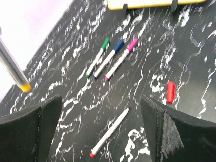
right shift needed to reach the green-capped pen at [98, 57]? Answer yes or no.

no

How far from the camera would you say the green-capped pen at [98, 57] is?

around 408 millimeters

